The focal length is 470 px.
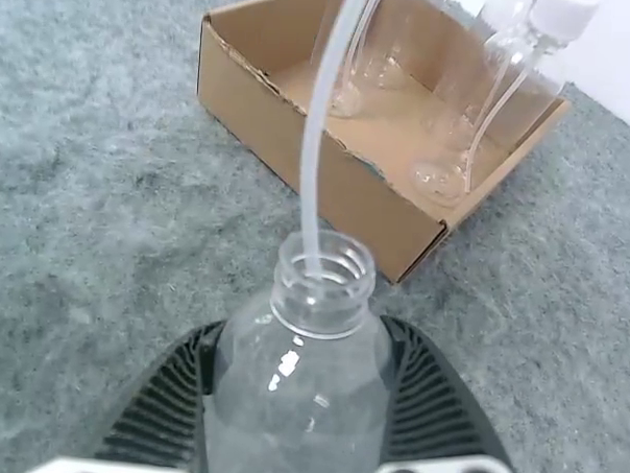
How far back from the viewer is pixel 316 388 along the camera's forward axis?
107 millimetres

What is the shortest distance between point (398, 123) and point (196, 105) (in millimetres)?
142

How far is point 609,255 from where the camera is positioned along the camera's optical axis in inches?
10.42

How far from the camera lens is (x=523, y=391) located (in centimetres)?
20.7

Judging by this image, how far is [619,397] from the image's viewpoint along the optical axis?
0.710 feet

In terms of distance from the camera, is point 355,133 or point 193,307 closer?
point 193,307

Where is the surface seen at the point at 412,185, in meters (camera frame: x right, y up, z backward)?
(0.063, 0.033, -0.300)

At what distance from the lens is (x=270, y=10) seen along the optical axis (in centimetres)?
28.5

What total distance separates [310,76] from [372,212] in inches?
5.99

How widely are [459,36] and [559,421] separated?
25.3cm

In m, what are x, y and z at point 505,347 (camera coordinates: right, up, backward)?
(0.088, -0.051, -0.216)

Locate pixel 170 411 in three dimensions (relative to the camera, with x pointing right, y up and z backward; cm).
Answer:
(-2.8, -3.4, -9.1)

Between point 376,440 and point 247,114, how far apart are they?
0.598 ft

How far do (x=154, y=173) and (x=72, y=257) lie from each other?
0.056 meters

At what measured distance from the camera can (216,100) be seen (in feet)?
0.844

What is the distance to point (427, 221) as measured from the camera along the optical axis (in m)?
0.204

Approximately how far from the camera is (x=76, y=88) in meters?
0.248

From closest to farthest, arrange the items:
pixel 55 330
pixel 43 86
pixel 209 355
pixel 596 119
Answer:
pixel 209 355, pixel 55 330, pixel 43 86, pixel 596 119

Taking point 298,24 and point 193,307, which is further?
point 298,24

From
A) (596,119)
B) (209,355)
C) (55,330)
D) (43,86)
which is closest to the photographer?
(209,355)

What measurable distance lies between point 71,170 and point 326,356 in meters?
0.166

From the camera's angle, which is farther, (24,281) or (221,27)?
(221,27)

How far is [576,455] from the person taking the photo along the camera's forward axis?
197mm
